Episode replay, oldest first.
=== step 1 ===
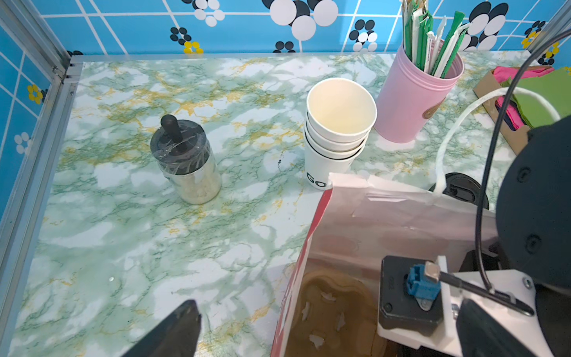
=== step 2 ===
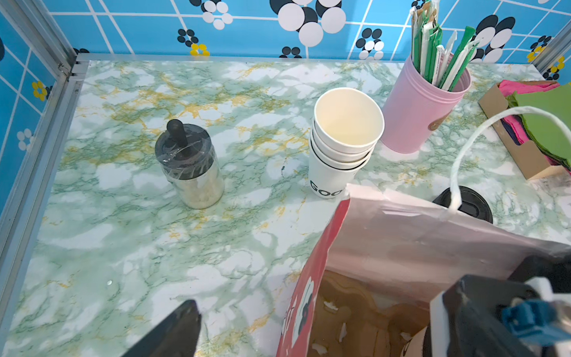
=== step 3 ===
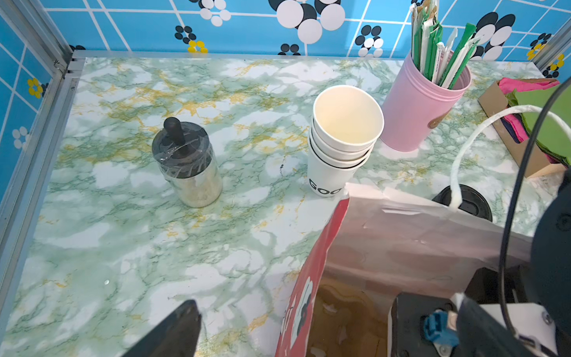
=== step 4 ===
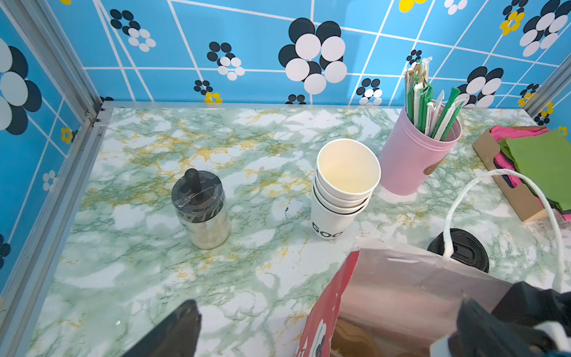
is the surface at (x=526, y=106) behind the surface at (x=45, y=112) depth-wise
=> yep
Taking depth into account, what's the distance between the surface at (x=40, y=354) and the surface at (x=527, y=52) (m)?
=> 1.072 m
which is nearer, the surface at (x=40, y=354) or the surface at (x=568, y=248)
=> the surface at (x=40, y=354)
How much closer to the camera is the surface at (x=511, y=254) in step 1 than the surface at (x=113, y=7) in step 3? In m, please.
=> 0.408 m
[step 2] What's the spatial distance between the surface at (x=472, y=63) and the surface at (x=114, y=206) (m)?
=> 0.838 m
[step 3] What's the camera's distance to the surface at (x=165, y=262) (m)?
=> 0.383 m
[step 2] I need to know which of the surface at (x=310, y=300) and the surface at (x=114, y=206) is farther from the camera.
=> the surface at (x=114, y=206)
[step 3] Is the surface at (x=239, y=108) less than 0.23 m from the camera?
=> nope
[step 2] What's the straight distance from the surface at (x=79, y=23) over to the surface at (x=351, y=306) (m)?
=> 0.640 m
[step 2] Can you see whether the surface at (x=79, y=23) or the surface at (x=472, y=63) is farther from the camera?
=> the surface at (x=472, y=63)
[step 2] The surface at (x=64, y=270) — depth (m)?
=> 0.380 m
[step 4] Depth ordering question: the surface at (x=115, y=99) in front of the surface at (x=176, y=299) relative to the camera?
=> nope
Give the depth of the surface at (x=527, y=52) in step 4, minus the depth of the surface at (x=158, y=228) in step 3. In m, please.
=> 0.188 m
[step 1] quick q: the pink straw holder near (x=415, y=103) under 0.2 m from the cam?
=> nope
